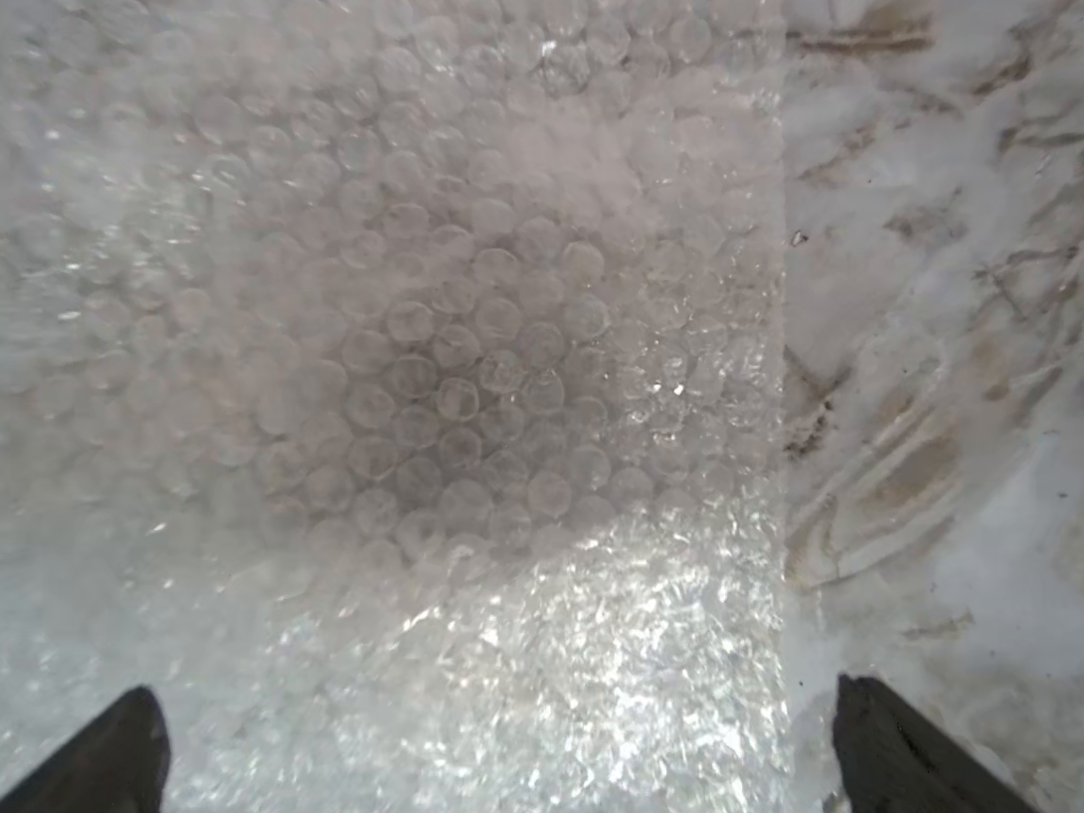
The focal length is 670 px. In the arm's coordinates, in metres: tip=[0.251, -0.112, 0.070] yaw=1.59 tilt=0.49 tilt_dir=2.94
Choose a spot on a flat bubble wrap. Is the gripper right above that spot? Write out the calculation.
Flat bubble wrap: pixel (390, 236)
Spot straight below the gripper: (481, 560)
Error right in the picture ≈ -0.021 m
Error up in the picture ≈ 0.069 m
Picture right, in the arm's axes = (cos(yaw), sin(yaw)) = (cos(1.59), sin(1.59)) = (-0.019, 1.000)
Picture up, in the arm's axes = (-sin(yaw), cos(yaw)) = (-1.000, -0.019)
Move = error right × picture right + error up × picture up = -0.021 × (-0.019, 1.000) + 0.069 × (-1.000, -0.019) = (-0.069, -0.022) m
Target = tip + move = (0.251, -0.112) + (-0.069, -0.022) = (0.182, -0.134) m
Length of the move = √((-0.069)² + (-0.022)²) = 0.072 m
Lined up (within 0.02 m)? 0.072 ≥ 0.02, so no
